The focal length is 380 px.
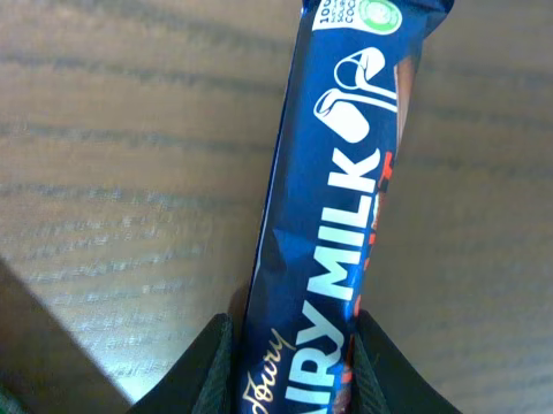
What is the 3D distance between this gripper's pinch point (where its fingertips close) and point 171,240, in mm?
40

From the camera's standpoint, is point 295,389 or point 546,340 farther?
point 546,340

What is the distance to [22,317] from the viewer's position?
10.0 centimetres

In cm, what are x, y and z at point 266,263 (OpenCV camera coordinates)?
(-0.2, 1.2, 7.9)

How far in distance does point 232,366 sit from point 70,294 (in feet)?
0.16

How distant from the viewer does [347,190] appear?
0.07 metres

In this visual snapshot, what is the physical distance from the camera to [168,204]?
102mm

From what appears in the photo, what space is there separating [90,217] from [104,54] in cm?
4.6

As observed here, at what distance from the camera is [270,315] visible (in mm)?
77

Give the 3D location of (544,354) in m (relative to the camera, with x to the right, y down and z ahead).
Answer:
(0.073, 0.040, 0.100)

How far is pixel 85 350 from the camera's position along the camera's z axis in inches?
3.91

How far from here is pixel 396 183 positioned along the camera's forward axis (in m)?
0.10

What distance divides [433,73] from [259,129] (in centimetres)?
5.2

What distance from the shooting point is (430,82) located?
10.4 cm

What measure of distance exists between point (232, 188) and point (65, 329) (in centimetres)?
5.8

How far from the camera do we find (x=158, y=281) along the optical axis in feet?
0.33

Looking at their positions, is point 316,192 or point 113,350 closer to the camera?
point 316,192

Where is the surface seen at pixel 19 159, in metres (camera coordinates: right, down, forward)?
(-0.070, -0.013, 0.102)

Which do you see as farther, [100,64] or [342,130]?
[100,64]

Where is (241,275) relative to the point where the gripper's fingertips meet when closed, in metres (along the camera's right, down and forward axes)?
(-0.011, -0.016, 0.006)

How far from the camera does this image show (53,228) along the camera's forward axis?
101mm

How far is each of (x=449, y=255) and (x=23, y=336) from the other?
0.12 meters

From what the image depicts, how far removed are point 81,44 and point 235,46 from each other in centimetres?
4.3

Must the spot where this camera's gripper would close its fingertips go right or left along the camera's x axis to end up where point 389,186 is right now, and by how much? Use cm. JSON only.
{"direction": "right", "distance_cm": 2.9}
